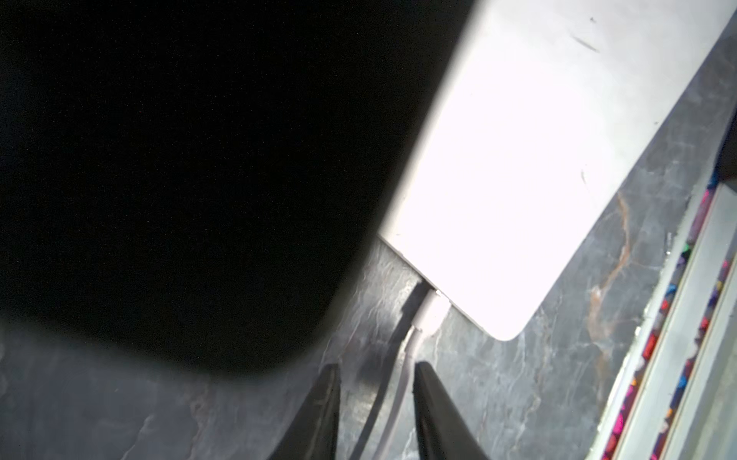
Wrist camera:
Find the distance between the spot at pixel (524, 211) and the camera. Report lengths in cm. Around 10.6 centimeters.
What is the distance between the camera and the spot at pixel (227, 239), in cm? Approximately 10.2 centimeters.
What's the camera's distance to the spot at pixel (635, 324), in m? Somewhere near 0.134 meters.
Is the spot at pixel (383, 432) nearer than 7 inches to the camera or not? yes
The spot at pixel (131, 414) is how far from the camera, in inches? The depth is 3.9 inches.
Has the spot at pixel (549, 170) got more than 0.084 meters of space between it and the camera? yes
